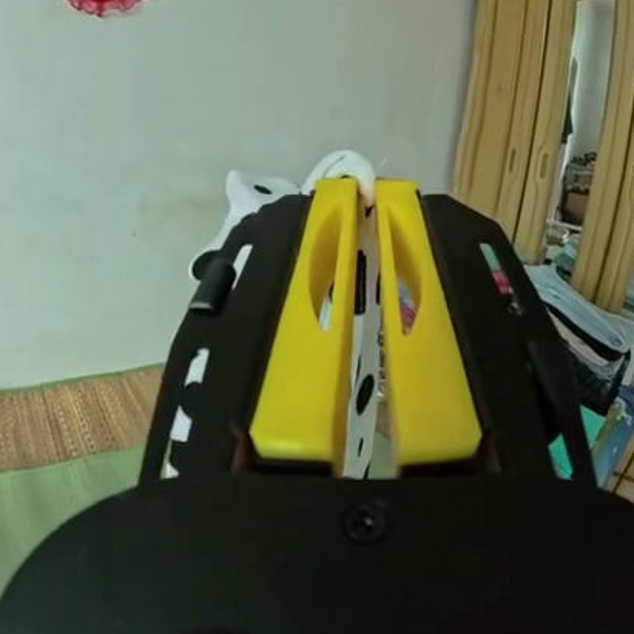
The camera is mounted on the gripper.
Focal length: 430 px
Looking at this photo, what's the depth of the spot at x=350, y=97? About 177.2 centimetres
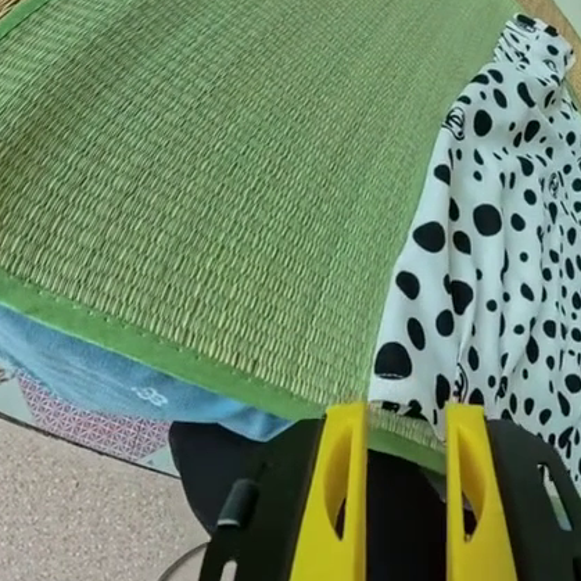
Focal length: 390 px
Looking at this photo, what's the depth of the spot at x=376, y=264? About 30.1 centimetres
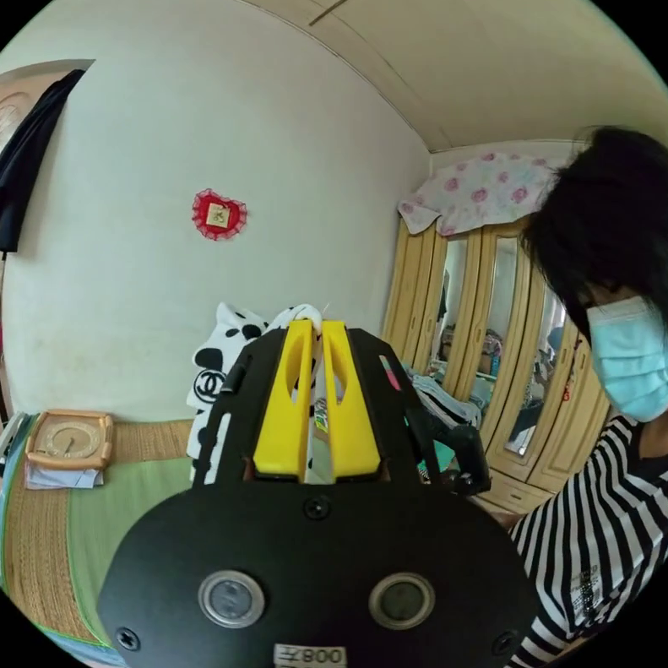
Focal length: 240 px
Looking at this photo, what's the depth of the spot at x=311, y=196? About 178.9 centimetres
